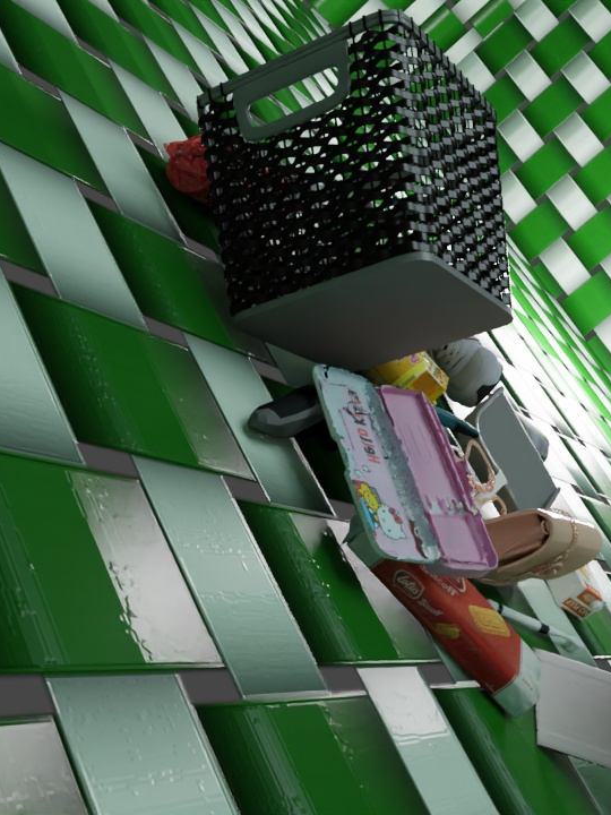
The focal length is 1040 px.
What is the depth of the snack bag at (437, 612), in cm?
91.6
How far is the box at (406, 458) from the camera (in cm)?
91.2
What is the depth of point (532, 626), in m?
1.095
